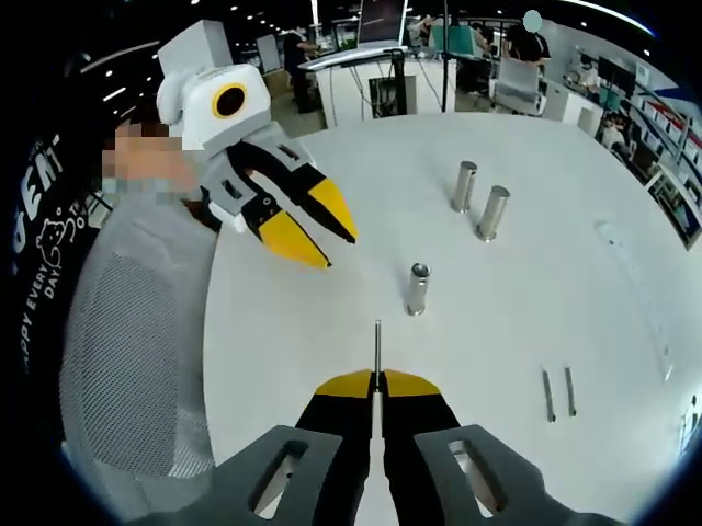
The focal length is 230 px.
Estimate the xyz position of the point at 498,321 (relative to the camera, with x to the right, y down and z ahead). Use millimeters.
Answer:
(123, 51, 186)

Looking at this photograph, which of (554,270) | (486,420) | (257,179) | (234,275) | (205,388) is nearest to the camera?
(486,420)

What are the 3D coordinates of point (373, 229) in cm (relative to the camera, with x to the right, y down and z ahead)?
(0.9, -4.3, 26.5)

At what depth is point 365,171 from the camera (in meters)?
0.335

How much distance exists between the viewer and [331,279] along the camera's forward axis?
232 millimetres

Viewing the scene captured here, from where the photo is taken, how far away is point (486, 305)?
19.6 cm

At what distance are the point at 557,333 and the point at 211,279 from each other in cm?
40.5

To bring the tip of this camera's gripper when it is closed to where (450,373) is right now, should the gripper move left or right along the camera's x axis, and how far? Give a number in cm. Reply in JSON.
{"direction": "right", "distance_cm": 6.5}

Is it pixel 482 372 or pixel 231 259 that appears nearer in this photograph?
pixel 482 372

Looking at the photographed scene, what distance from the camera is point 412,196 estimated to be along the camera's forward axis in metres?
0.290

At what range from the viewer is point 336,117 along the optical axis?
1.657 meters

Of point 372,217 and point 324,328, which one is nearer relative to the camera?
point 324,328

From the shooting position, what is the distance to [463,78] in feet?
6.998

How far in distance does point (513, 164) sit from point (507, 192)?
0.213 metres

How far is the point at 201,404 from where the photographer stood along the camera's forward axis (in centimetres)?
22.6

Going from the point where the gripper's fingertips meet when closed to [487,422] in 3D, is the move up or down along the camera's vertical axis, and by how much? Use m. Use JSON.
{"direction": "down", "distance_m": 0.065}

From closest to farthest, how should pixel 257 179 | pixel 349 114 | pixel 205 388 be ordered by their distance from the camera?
1. pixel 205 388
2. pixel 257 179
3. pixel 349 114

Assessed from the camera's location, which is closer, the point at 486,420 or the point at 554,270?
the point at 486,420

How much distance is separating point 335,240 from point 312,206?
0.362 ft

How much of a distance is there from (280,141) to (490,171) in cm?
31.6

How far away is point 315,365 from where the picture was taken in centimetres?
18.5

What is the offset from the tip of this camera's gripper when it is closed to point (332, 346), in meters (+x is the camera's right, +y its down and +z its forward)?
(-0.033, 0.008, 0.068)

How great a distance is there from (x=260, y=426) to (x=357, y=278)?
173 mm

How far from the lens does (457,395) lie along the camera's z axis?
0.157 m

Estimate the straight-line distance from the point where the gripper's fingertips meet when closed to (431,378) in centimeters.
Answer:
7.2

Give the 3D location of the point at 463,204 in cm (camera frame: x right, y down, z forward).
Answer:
(11.7, -7.5, 25.5)

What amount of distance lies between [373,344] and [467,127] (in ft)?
1.615
